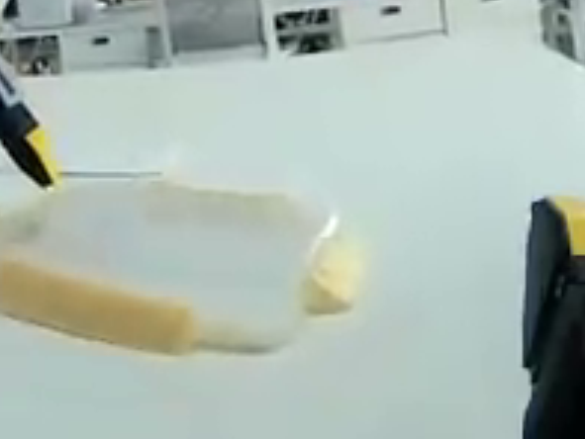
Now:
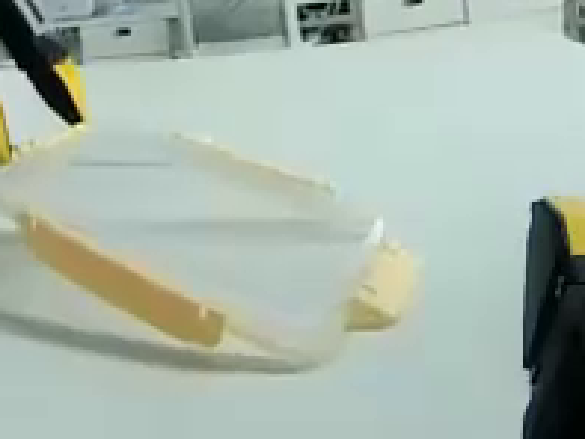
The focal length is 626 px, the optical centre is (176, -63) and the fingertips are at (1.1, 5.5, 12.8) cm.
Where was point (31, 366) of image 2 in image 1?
[15, 372]
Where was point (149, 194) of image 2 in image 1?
[130, 205]
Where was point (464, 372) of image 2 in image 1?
[444, 379]
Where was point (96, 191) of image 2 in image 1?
[77, 203]
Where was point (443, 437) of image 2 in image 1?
out of view
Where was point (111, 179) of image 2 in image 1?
[91, 190]
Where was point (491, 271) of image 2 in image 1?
[486, 275]
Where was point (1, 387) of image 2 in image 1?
out of view
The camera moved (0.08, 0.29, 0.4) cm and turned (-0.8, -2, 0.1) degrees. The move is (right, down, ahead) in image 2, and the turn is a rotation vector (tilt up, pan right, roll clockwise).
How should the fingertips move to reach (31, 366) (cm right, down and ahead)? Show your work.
Same point in image 1: (15, 372)
Lens distortion: too large to triangulate
Estimated depth: about 22.5 cm
Right of the camera: about -6.5 cm
Down from the camera: about 19.2 cm
From the fingertips = (right, down, depth) - fingertips = (-6.5, 19.2, 22.5) - (1.1, 5.5, 12.8) = (-7.6, 13.7, 9.7) cm
Between the fingers? no
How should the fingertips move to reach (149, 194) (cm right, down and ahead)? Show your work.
Same point in image 1: (130, 205)
Lens distortion: too large to triangulate
Estimated depth: about 33.4 cm
Right of the camera: about -1.5 cm
Down from the camera: about 14.6 cm
From the fingertips = (right, down, depth) - fingertips = (-1.5, 14.6, 33.4) - (1.1, 5.5, 12.8) = (-2.6, 9.1, 20.6) cm
Between the fingers? no
